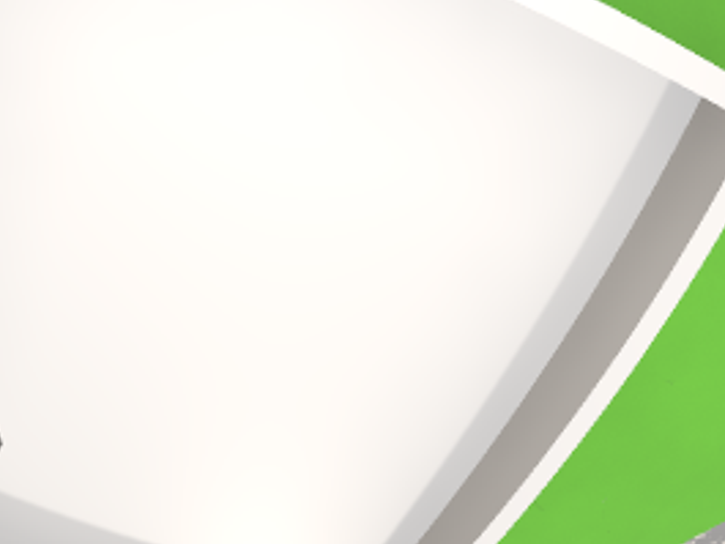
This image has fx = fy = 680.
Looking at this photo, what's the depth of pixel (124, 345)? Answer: Around 0.15 metres
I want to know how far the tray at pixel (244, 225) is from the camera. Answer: Around 0.14 metres
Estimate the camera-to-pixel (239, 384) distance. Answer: Around 0.16 metres
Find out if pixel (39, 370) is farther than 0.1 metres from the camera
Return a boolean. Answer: True
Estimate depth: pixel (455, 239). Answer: Around 0.14 metres
